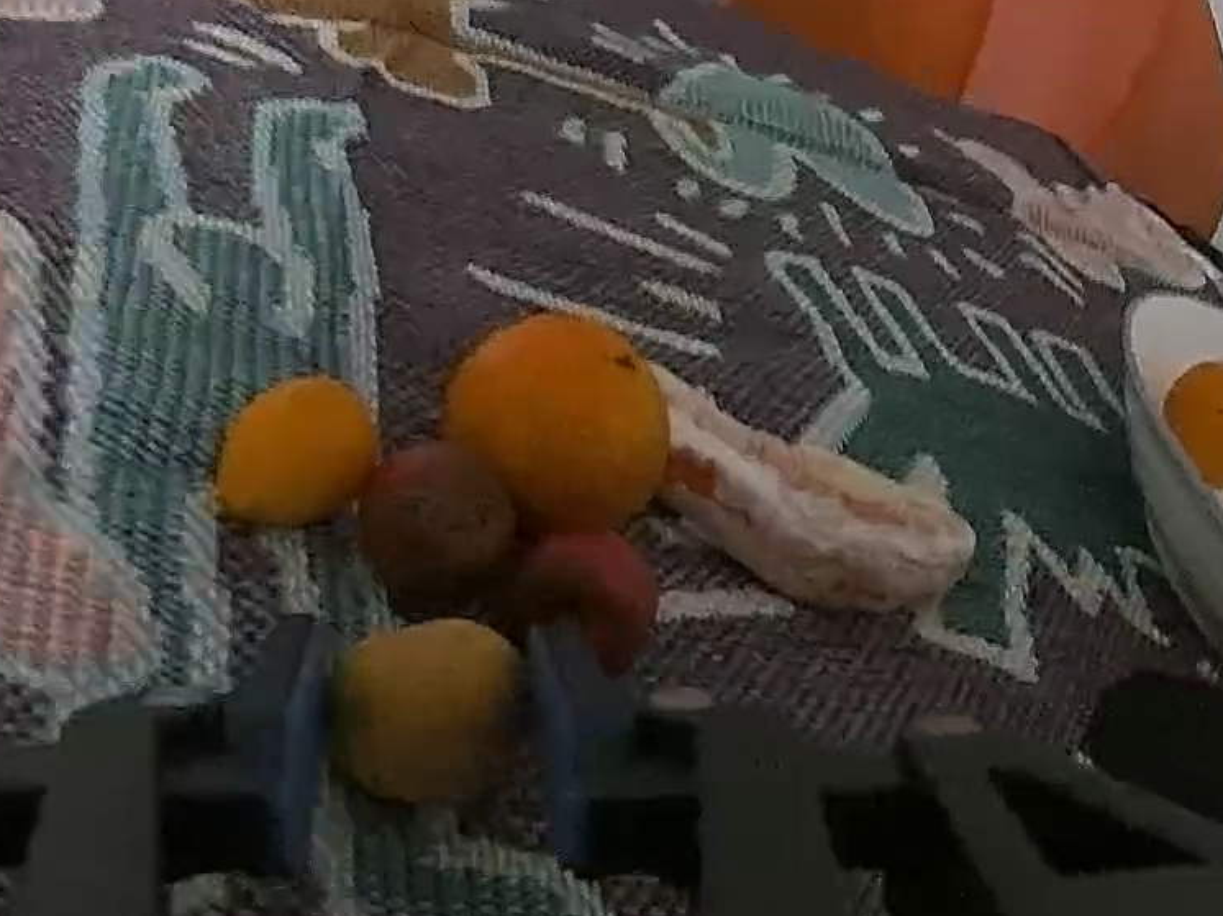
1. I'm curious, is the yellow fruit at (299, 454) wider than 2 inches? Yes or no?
no
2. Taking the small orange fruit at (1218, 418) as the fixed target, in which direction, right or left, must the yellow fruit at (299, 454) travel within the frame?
right
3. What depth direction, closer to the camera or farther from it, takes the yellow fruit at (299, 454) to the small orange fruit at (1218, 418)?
farther
